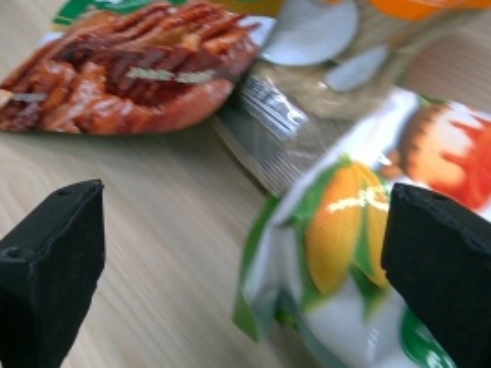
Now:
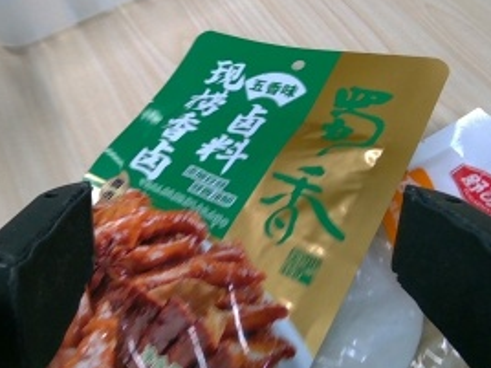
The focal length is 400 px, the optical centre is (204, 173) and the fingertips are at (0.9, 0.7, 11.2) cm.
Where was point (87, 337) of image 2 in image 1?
[76, 89]
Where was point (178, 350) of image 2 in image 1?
[162, 64]
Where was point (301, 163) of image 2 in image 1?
out of view
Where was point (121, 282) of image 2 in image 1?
[102, 50]
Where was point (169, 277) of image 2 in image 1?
[144, 39]
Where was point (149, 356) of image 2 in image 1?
[137, 71]
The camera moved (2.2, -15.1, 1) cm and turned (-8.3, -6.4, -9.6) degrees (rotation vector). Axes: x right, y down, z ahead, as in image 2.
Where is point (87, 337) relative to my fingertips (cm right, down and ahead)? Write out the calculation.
In image 1: (76, 89)
Lens distortion: small
Without the rotation = (76, 89) rotated by (8.3, 6.4, 9.6) degrees = (140, 12)
Parallax in y = 12 - 337 = -325 px
Pixels from centre = 12 - 173 = -161 px
Depth = (focal length * move down - pixels from centre * move ahead) / parallax = (400 * (-15.1) - (-161) * 1) / (-325) = (-6040 - (-161)) / (-325) = -5879 / (-325) = 18.1 cm
Right of the camera = (x - centre x) * depth / focal length = (87 - 204) * 18.1 / 400 = -5.3 cm
Down from the camera = (y - centre y) * depth / focal length = (337 - 173) * 18.1 / 400 = 7.4 cm
From the fingertips = (right, down, depth) - fingertips = (-5.3, 7.4, 18.1) - (0.9, 0.7, 11.2) = (-6.2, 6.7, 6.9) cm
Would the fingertips close on that exact spot? no
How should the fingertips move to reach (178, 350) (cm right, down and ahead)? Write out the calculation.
In image 1: (162, 64)
Lens distortion: small
Without the rotation = (162, 64) rotated by (8.3, 6.4, 9.6) degrees = (230, -3)
Parallax in y = -3 - 350 = -353 px
Pixels from centre = -3 - 173 = -176 px
Depth = (focal length * move down - pixels from centre * move ahead) / parallax = (400 * (-15.1) - (-176) * 1) / (-353) = (-6040 - (-176)) / (-353) = -5864 / (-353) = 16.6 cm
Right of the camera = (x - centre x) * depth / focal length = (178 - 204) * 16.6 / 400 = -1.1 cm
Down from the camera = (y - centre y) * depth / focal length = (350 - 173) * 16.6 / 400 = 7.3 cm
From the fingertips = (right, down, depth) - fingertips = (-1.1, 7.3, 16.6) - (0.9, 0.7, 11.2) = (-2.0, 6.6, 5.4) cm
Would the fingertips close on that exact spot? no
